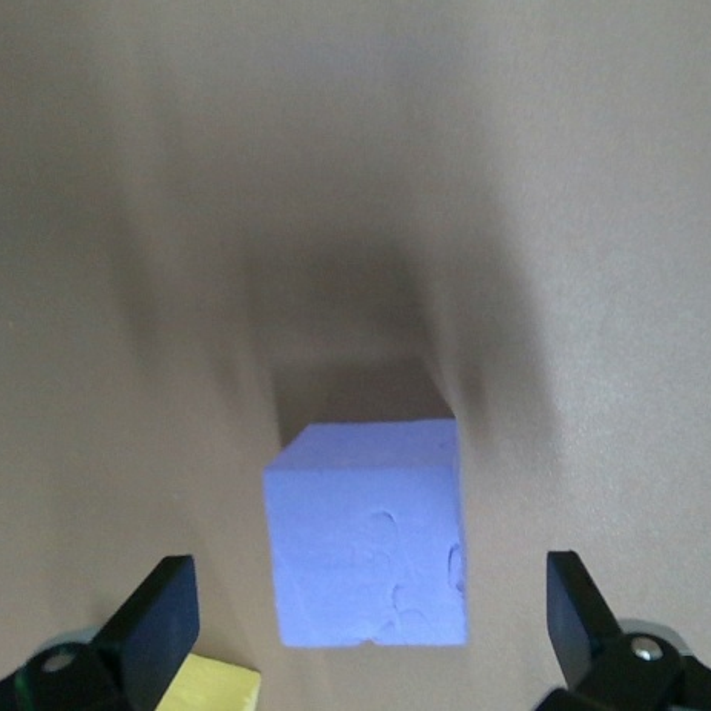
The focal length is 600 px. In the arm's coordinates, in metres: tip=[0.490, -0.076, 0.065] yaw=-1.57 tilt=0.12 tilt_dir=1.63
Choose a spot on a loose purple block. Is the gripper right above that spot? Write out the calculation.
Loose purple block: pixel (369, 552)
Spot straight below the gripper: (378, 547)
Offset right in the image ≈ -0.002 m
Offset up in the image ≈ -0.002 m
Image right, in the arm's axes = (cos(yaw), sin(yaw)) = (cos(-1.57), sin(-1.57)) = (0.001, -1.000)
Image up, in the arm's axes = (-sin(yaw), cos(yaw)) = (1.000, 0.001)
Move = offset right * image right + offset up * image up = -0.002 * (0.001, -1.000) + (-0.002) * (1.000, 0.001) = (-0.002, 0.002) m
Goal = tip + move = (0.490, -0.076) + (-0.002, 0.002) = (0.488, -0.074) m
Distance to move = sqrt((-0.002)^2 + 0.002^2) = 0.003 m
Lined up (within 0.02 m)? 0.003 < 0.02, so yes
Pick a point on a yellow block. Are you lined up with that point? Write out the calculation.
Yellow block: pixel (211, 688)
Spot straight below the gripper: (378, 547)
Offset right in the image ≈ -0.074 m
Offset up in the image ≈ -0.082 m
Image right, in the arm's axes = (cos(yaw), sin(yaw)) = (cos(-1.57), sin(-1.57)) = (0.001, -1.000)
Image up, in the arm's axes = (-sin(yaw), cos(yaw)) = (1.000, 0.001)
Move = offset right * image right + offset up * image up = -0.074 * (0.001, -1.000) + (-0.082) * (1.000, 0.001) = (-0.082, 0.074) m
Goal = tip + move = (0.490, -0.076) + (-0.082, 0.074) = (0.408, -0.002) m
Distance to move = sqrt((-0.082)^2 + 0.074^2) = 0.110 m
Lined up (within 0.02 m)? 0.110 >= 0.02, so no
